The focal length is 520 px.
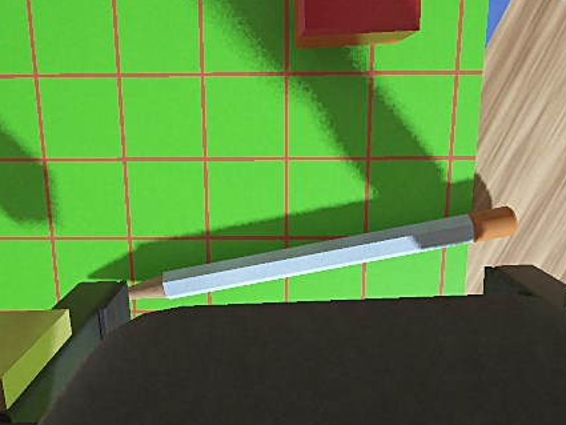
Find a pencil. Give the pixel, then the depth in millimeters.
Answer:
(329, 255), 170 millimeters

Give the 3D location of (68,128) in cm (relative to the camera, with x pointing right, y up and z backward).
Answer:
(-7.0, 2.7, -17.1)

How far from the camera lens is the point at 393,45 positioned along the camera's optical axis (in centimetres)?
16.7

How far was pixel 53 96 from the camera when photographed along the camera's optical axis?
0.554 ft

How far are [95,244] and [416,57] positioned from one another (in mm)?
122

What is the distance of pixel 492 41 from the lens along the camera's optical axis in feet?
0.558

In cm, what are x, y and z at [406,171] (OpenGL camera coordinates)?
(4.1, 1.3, -17.5)

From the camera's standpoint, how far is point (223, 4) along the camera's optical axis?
164 millimetres

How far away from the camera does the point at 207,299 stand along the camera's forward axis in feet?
0.599

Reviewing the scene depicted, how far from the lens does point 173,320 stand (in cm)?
7.1

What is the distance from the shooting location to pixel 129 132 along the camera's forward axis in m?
0.171

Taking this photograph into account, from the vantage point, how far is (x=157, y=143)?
17.2cm
